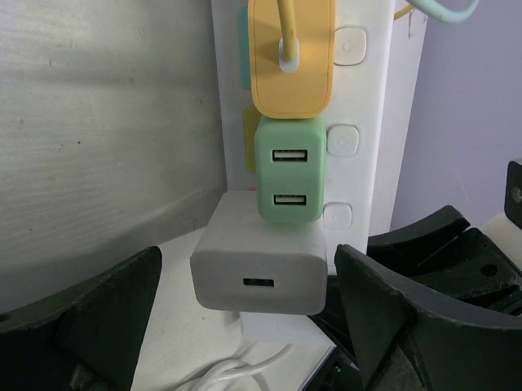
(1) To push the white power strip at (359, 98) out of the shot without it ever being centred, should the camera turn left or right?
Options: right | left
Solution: left
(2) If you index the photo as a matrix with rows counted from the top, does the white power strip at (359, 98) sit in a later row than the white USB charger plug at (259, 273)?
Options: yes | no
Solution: no
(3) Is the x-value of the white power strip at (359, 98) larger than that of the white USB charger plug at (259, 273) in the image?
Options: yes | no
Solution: yes
